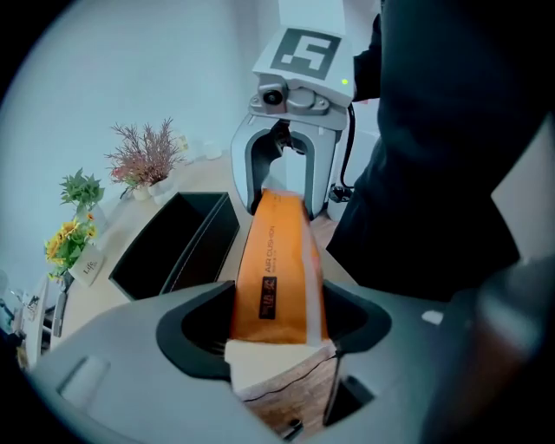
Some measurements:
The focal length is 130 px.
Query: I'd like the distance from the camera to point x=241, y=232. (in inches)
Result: 10.6 in
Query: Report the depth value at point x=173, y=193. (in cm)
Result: 37.7 cm
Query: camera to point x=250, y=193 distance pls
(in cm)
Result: 13.9 cm
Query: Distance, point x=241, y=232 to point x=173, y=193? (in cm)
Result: 32.2 cm
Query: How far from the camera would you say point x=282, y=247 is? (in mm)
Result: 96 mm
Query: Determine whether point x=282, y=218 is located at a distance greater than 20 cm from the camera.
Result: No
